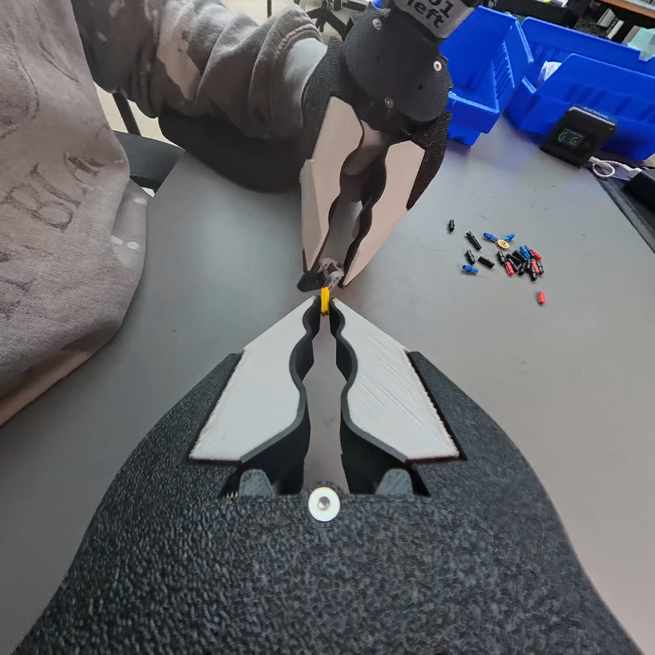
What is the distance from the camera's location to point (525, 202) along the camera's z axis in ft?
1.186

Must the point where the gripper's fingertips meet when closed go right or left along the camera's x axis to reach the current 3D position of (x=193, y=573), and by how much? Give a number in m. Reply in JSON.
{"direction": "left", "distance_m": 0.021}

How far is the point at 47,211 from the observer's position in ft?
0.497

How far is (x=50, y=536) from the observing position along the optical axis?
126 millimetres

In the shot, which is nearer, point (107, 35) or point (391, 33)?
point (391, 33)

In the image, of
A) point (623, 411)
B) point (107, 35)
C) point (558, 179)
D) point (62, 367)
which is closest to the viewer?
point (62, 367)

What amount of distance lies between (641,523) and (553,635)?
0.230m

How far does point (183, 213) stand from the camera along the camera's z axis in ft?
0.808

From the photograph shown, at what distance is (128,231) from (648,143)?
2.689ft

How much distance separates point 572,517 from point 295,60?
391 mm

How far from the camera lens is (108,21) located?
9.02 inches

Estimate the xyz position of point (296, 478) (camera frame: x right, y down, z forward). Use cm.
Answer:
(-1.7, 8.5, 15.4)

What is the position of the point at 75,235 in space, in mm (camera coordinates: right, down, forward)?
(-147, -53, 160)

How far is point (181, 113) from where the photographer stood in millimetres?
296

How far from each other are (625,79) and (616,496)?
0.600m

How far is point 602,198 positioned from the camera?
0.407m

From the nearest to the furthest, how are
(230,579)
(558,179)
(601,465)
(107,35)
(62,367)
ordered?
(230,579), (62,367), (601,465), (107,35), (558,179)

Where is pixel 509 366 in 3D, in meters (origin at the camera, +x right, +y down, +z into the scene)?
(0.145, 0.031, 0.220)

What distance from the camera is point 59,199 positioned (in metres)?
0.159

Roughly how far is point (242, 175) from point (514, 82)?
0.379 meters

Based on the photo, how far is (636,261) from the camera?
333mm

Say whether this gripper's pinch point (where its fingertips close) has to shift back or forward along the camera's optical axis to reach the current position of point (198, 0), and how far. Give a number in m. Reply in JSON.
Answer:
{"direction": "forward", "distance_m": 0.091}

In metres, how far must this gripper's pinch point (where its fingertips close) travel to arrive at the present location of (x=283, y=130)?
0.227

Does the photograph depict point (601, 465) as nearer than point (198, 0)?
Yes

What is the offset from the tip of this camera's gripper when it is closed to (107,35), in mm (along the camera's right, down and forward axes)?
(-189, -237, 84)

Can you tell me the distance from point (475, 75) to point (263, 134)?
516 millimetres
